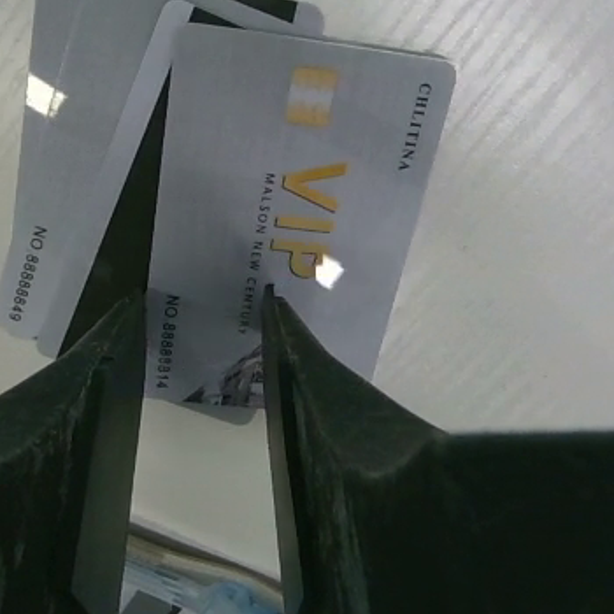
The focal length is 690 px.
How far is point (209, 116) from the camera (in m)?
0.14
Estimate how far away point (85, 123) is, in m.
0.14
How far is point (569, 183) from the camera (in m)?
0.14
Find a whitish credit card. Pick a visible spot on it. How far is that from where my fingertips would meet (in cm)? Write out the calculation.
Where the fingertips would meet: at (201, 312), depth ≈ 14.9 cm
Whitish credit card: at (300, 142), depth ≈ 13.6 cm
Forward = object depth - fingertip depth = 13.6 - 14.9 = -1.3 cm
Right of the fingertips ≈ 2.0 cm
Down from the fingertips ≈ -3.5 cm
Total distance = sqrt(forward^2 + right^2 + down^2) = sqrt((-1.3)^2 + 2.0^2 + (-3.5)^2) = 4.2 cm
